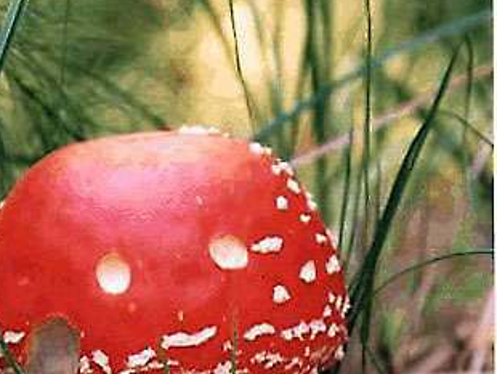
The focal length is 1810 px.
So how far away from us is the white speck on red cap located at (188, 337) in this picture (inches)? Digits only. 15.3
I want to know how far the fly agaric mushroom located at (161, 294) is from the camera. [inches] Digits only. 15.4
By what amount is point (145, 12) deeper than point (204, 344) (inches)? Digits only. 6.4
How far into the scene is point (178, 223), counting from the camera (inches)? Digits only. 15.5
